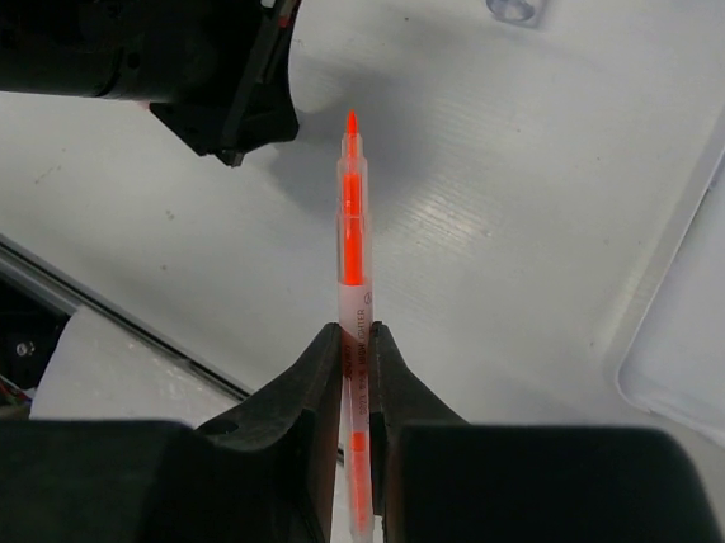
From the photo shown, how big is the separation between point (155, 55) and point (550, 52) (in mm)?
233

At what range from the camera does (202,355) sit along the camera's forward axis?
367 millimetres

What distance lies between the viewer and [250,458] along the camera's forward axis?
0.144ft

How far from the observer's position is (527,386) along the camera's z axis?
1.001ft

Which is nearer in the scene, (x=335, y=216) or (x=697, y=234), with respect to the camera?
(x=697, y=234)

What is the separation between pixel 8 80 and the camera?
6.78 inches

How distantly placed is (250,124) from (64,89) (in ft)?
0.390

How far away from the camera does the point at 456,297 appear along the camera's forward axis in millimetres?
319

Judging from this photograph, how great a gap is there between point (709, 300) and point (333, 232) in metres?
0.232

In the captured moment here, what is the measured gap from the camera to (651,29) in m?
0.293

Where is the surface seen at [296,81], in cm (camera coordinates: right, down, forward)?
(-4.7, -13.5, 35.5)

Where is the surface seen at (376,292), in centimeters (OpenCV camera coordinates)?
(0.9, 1.4, 33.4)

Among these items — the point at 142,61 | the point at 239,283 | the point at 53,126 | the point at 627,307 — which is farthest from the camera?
the point at 53,126

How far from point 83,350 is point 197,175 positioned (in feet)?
0.529

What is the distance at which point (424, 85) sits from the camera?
12.99 inches

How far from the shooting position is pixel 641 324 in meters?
0.288

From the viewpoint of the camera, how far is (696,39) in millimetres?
286

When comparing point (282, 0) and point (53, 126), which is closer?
point (282, 0)

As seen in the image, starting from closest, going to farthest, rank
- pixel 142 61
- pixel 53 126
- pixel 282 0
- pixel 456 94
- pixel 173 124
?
pixel 142 61 → pixel 282 0 → pixel 173 124 → pixel 456 94 → pixel 53 126

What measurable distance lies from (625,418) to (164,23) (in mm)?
314

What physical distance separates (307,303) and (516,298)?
13.9 centimetres

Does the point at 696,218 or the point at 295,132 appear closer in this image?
the point at 696,218

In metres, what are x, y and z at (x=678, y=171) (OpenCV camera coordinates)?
(0.186, -0.059, 0.286)
